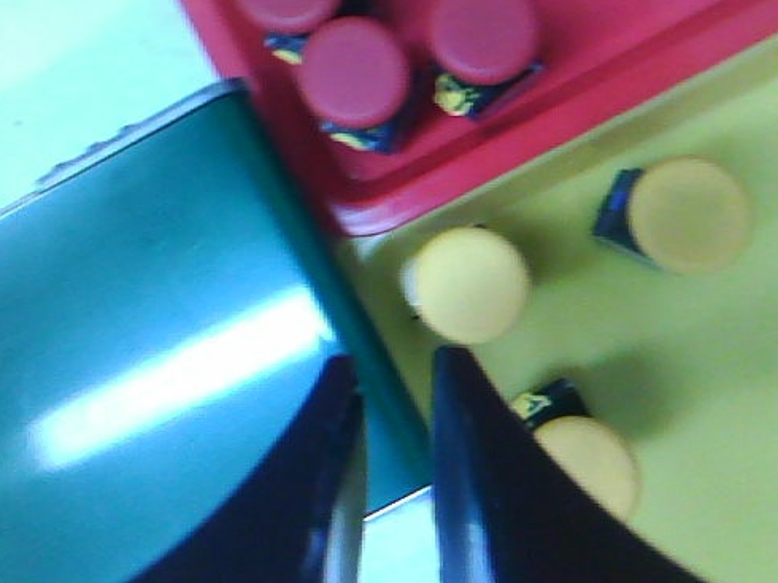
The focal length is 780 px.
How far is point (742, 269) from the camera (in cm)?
32.0
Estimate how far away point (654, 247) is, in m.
0.25
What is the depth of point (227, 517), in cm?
7.3
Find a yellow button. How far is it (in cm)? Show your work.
Location: (688, 208)
Opposite edges: (627, 214), (750, 214)
Span in the image = 750 - 627 = 123 px
Real span ≈ 3.7 cm
Depth = focal length · real span / span in the image = 780 · 3.7 / 123 = 23.5 cm
